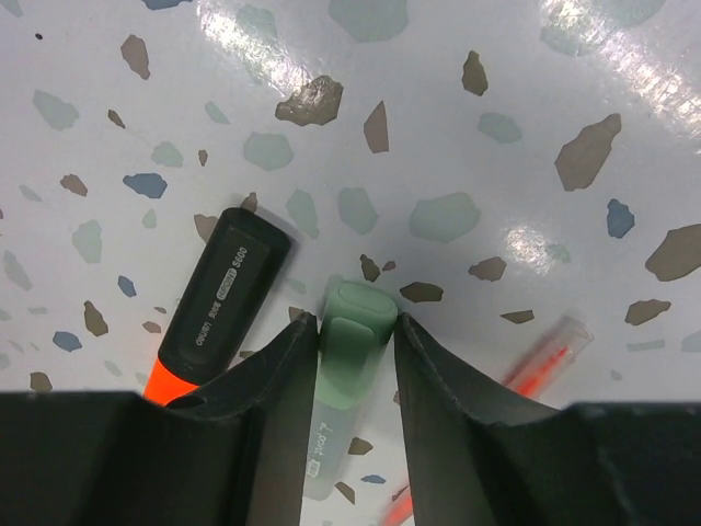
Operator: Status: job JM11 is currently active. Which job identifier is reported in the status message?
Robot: The reported job identifier is JM11.
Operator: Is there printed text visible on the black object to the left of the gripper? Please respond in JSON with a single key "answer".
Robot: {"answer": "yes"}
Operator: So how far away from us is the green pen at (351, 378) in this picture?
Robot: About 5.8 inches.
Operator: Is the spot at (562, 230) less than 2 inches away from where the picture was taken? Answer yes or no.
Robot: No.
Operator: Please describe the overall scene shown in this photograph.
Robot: A dark two-fingered gripper reaches in from the bottom of the view, with its fingertips on either side of a green item that has a translucent lower section. A black and orange highlighter lies to the left, and a clear and reddish-pink pen-like item lies to the right. The objects rest on a pale surface with a speckled pattern of brown, green and blue fragments.
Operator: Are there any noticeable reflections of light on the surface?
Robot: Yes, bright glare is visible on the glossy surface, notably towards the top of the image.
